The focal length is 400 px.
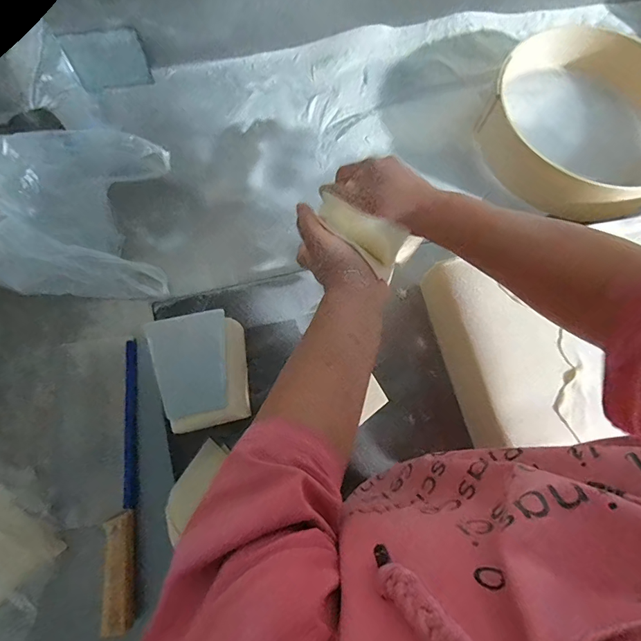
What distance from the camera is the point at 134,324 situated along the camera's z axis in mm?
515

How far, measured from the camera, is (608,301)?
30.7 centimetres

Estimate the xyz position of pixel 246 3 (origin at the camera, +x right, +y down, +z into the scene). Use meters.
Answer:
(-0.106, -0.453, 0.567)

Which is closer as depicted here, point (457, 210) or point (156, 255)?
point (457, 210)

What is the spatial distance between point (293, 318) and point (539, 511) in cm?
36.3

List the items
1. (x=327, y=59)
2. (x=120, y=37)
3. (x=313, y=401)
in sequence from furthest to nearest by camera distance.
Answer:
(x=327, y=59) > (x=120, y=37) > (x=313, y=401)

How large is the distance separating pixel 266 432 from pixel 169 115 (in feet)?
1.744

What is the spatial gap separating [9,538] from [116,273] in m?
0.310

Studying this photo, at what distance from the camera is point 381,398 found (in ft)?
1.542

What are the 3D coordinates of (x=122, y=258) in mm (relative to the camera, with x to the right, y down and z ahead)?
(-259, -81, 519)

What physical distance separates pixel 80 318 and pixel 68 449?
0.531 feet

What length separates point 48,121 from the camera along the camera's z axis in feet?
1.697

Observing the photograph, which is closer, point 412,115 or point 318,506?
point 318,506

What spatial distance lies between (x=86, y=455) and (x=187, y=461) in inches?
4.68

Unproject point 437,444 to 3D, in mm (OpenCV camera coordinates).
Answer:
(145, 153, 491)

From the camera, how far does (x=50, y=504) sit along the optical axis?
0.447m

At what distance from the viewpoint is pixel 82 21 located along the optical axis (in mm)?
524

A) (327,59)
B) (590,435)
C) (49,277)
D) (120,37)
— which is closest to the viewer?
(590,435)

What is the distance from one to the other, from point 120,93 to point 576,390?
0.731 meters

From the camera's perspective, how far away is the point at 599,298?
1.019 feet

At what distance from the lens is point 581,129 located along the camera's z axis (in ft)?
2.039

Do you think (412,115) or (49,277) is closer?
(49,277)

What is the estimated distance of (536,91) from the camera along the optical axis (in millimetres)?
623
